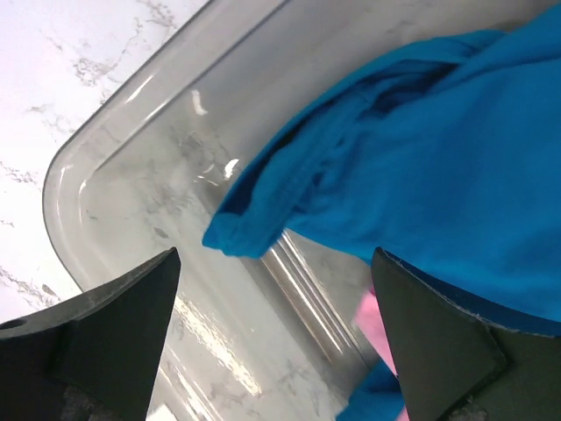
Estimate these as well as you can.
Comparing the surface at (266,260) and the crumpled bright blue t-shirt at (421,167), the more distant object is the surface at (266,260).
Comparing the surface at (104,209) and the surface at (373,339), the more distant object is the surface at (104,209).
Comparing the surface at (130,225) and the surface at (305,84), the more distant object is the surface at (130,225).
